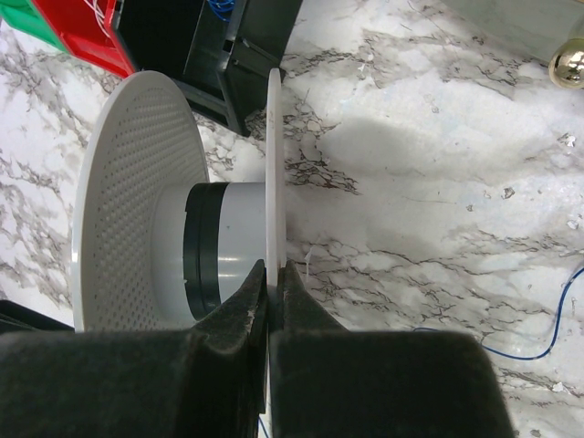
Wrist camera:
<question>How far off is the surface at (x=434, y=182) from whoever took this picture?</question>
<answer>That's 26 cm.</answer>
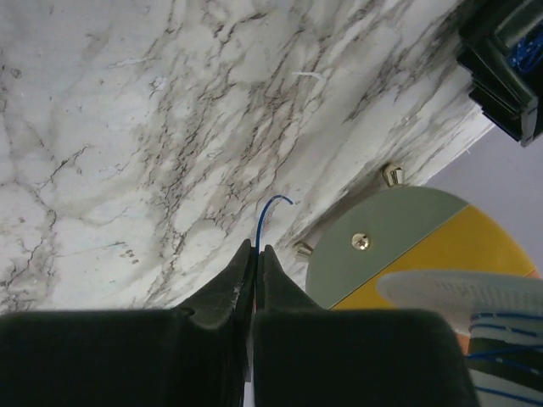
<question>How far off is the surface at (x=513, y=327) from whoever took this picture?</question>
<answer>That's 16 cm.</answer>
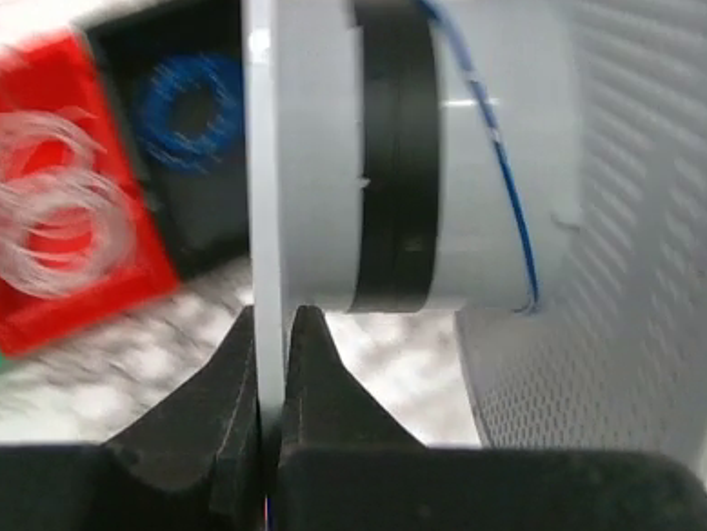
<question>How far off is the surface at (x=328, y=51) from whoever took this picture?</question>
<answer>That's 15 cm.</answer>
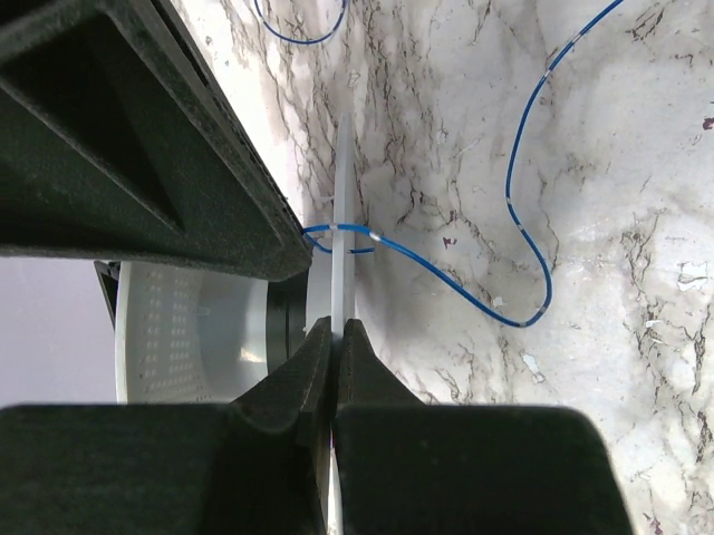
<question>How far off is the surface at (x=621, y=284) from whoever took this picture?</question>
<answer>That's 21 cm.</answer>
